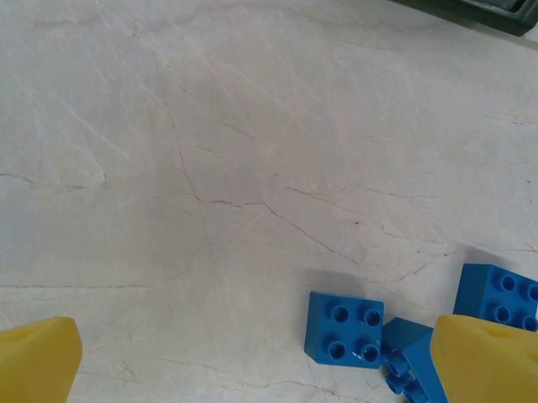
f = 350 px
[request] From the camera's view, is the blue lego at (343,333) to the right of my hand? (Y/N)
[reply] Y.
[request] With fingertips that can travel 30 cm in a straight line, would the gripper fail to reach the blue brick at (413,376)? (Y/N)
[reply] N.
